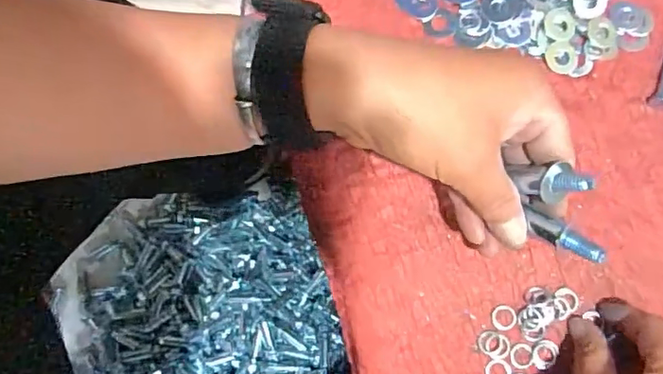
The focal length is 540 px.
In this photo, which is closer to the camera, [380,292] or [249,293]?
[380,292]

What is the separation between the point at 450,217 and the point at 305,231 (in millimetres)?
447

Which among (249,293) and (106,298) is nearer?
(249,293)

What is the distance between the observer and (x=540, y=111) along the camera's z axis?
23.2 cm

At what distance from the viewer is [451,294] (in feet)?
1.00

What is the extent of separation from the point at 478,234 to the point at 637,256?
0.12 m

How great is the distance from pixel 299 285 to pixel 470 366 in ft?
1.31

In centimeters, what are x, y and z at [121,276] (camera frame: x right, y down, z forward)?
(-28.5, 12.3, 75.4)

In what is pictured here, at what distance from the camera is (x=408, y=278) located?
30.9cm

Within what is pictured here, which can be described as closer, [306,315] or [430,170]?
[430,170]

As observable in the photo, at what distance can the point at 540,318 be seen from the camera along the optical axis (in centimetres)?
30.1

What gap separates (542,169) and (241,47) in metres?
0.15

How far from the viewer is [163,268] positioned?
2.471 feet

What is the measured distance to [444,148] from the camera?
0.737 ft

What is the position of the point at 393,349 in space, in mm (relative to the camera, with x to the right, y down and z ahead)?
(36, 94, 305)

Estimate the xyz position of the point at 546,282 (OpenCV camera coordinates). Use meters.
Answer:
(0.127, 0.057, 0.307)

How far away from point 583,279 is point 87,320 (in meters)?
0.66

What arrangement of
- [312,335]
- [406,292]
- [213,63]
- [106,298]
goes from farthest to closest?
[106,298] > [312,335] > [406,292] > [213,63]

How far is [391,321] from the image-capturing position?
0.31 m

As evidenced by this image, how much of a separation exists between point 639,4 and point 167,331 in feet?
2.05

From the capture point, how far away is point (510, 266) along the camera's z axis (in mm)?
309

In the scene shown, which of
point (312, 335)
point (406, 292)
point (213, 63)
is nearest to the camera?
point (213, 63)

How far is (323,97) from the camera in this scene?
0.23 m
